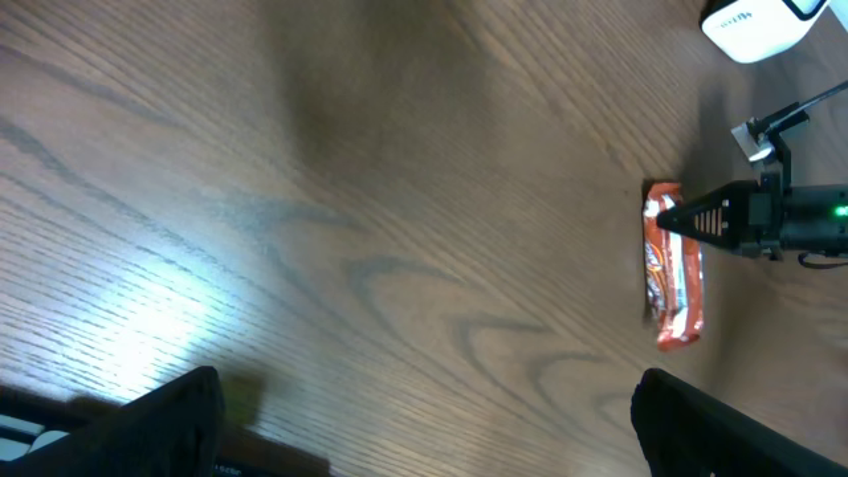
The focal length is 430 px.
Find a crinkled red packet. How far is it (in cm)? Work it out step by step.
Pixel: (672, 251)
Opposite edges: (668, 184), (678, 346)
Span in the image = √((678 − 668)² + (346 − 184)²) = 162 px
True span ≈ 18.5 cm
Depth = focal length × true span ÷ span in the image = 430 × 18.5 ÷ 162 = 49.1 cm
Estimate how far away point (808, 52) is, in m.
0.53
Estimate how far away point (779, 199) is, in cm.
36.1
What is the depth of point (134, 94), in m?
0.28
